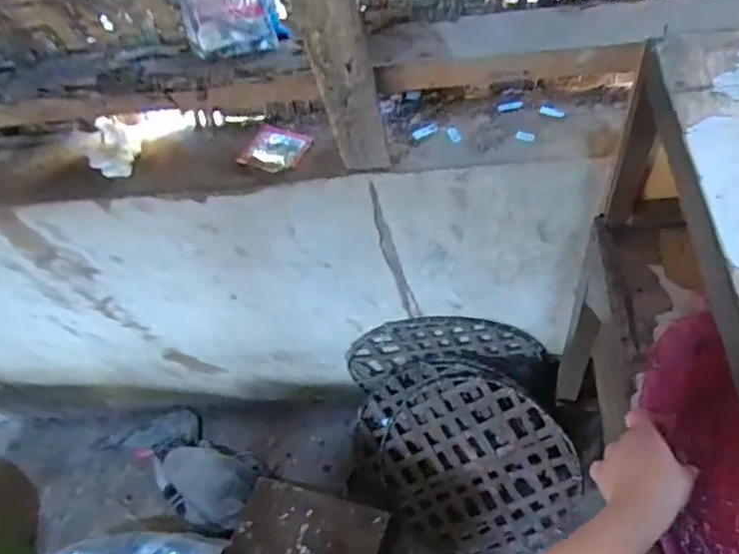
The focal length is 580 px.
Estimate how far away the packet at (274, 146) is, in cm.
79.9
